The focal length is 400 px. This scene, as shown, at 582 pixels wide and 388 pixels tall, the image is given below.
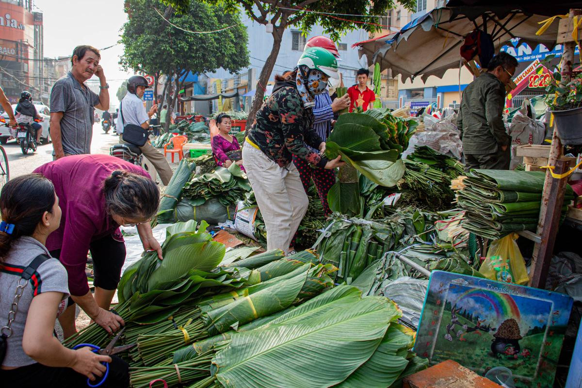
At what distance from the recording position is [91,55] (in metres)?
3.81

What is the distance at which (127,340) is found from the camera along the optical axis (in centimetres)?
206

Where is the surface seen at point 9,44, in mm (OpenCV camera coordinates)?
(-42313, -22525, 60438)

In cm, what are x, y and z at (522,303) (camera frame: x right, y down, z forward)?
(120, 56, 207)

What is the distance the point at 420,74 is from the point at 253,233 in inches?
231

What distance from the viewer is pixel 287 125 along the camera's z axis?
319 centimetres

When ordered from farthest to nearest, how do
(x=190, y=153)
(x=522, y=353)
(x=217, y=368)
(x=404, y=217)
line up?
(x=190, y=153) > (x=404, y=217) > (x=522, y=353) > (x=217, y=368)

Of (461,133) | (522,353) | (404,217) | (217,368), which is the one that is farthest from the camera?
(461,133)

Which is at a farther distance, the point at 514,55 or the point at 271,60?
the point at 514,55

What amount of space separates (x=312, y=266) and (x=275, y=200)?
1055 millimetres

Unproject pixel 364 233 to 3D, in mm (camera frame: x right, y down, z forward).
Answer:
(594, 316, 3244)

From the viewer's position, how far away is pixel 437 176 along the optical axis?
15.5ft

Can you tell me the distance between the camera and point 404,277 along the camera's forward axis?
101 inches

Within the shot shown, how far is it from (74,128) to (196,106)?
39.7 m

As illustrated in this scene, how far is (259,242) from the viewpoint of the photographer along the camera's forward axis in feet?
14.5

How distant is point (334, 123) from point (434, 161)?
2049 millimetres

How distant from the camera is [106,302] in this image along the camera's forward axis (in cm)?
259

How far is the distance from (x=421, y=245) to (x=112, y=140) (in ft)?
79.5

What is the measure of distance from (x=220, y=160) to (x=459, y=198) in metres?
4.11

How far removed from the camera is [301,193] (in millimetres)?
3676

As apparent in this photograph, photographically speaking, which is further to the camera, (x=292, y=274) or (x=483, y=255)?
(x=483, y=255)

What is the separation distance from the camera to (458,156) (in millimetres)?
5406
